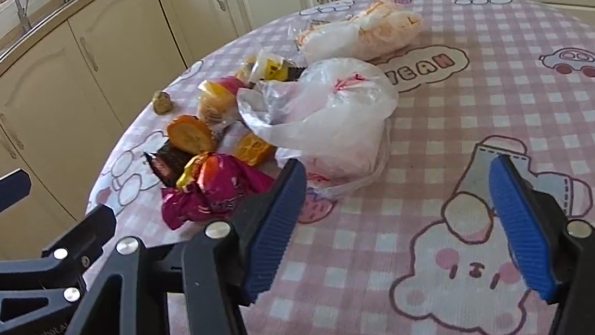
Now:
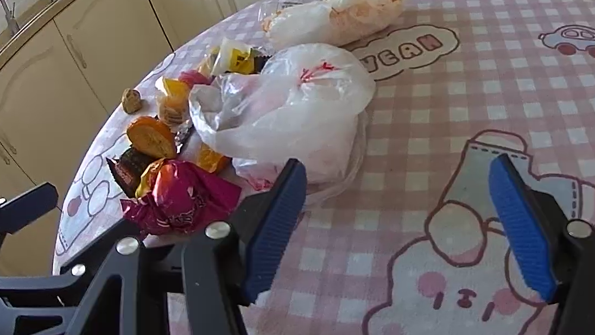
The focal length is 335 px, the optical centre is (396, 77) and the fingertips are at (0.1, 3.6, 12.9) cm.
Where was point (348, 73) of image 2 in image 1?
[377, 83]
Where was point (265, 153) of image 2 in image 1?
[311, 146]
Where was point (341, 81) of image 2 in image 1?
[371, 90]
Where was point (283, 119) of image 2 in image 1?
[329, 117]
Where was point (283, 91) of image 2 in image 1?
[323, 96]
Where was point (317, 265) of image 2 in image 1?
[349, 244]
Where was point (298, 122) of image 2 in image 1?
[340, 121]
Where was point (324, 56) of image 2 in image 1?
[355, 69]
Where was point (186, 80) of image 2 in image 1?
[225, 84]
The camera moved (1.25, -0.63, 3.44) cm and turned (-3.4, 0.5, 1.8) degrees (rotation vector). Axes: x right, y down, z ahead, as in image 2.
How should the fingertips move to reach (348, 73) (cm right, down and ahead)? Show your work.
Match in image 1: (377, 83)
Lens distortion: small
Without the rotation = (377, 83) rotated by (3.4, -0.5, -1.8) degrees = (374, 64)
Disparity in x = 374 − 348 = 26 px
Pixels from centre = 374 − 396 = -22 px
Depth = (focal length × move right − pixels from centre × move ahead) ÷ disparity = (335 × 1.25 − (-22) × 3.44) ÷ 26 = (418.75 − (-75.68)) ÷ 26 = 494.43 ÷ 26 = 19.0 cm
Right of the camera = (x − centre x) × depth ÷ focal length = (348 − 396) × 19.0 ÷ 335 = -2.7 cm
Down from the camera = (y − centre y) × depth ÷ focal length = (73 − 77) × 19.0 ÷ 335 = -0.2 cm
Offset = (right, down, depth) − fingertips = (-2.7, -0.2, 19.0) − (0.1, 3.6, 12.9) = (-2.8, -3.8, 6.1) cm
Would the fingertips close on that exact spot? no
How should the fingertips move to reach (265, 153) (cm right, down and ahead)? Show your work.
Match in image 1: (311, 146)
Lens distortion: too large to triangulate
Depth by eye ≈ 14.3 cm
Right of the camera ≈ -6.0 cm
Down from the camera ≈ 3.5 cm
Offset = (right, down, depth) − fingertips = (-6.0, 3.5, 14.3) − (0.1, 3.6, 12.9) = (-6.1, -0.1, 1.4) cm
Would the fingertips close on that exact spot? no
